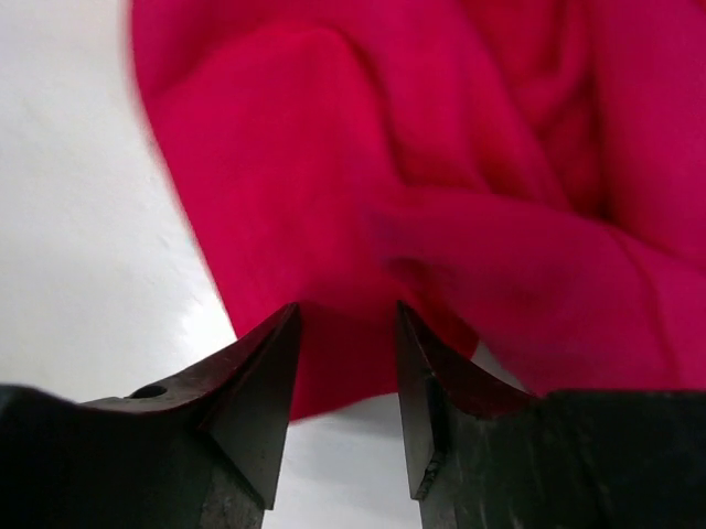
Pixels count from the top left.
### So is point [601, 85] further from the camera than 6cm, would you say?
yep

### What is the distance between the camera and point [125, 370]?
It's roughly 14.9cm from the lens.

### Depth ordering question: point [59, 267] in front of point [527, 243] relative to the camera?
nope

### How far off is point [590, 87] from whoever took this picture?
About 12.5cm.

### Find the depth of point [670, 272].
Around 12.0cm.

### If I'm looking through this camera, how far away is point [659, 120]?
It's 11.3cm away.

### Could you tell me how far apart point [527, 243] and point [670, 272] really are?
Somewhere around 4.1cm.

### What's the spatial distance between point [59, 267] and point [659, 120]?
Approximately 18.8cm.

